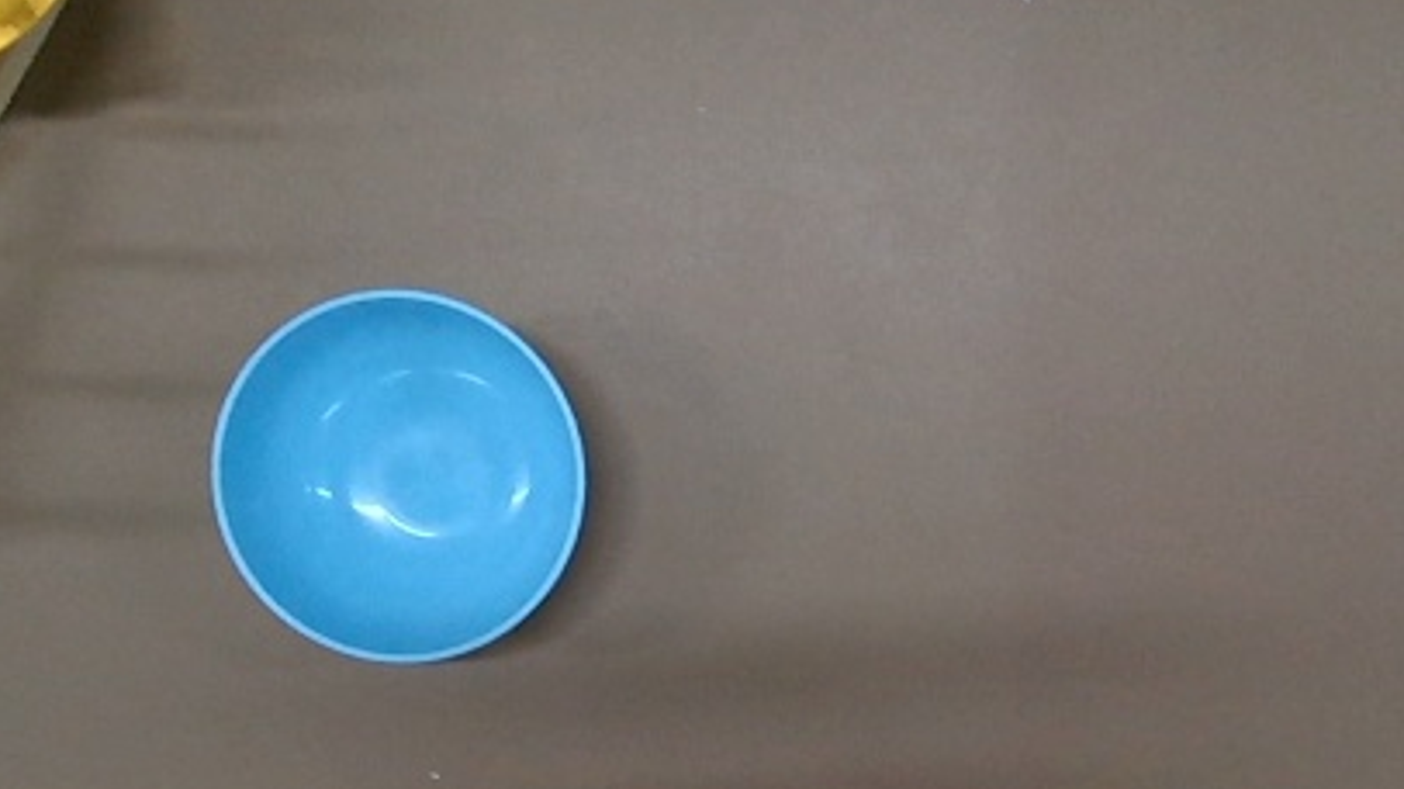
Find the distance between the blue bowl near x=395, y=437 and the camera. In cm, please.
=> 51.5 cm
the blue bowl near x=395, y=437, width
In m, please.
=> 0.132 m
